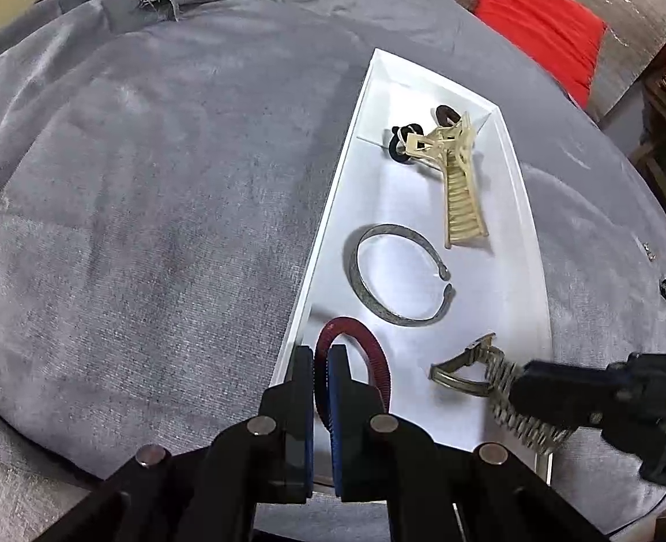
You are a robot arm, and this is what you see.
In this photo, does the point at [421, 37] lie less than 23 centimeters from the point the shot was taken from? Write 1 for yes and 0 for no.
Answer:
0
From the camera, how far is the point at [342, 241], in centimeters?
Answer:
Maybe 19.9 centimeters.
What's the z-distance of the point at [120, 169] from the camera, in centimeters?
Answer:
The camera is 19.0 centimeters from the point at [120, 169].
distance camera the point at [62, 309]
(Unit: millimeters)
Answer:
The camera is 148 millimeters from the point at [62, 309].
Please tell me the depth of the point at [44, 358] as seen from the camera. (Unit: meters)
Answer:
0.138 meters.
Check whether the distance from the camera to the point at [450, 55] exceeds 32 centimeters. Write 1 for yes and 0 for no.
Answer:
1
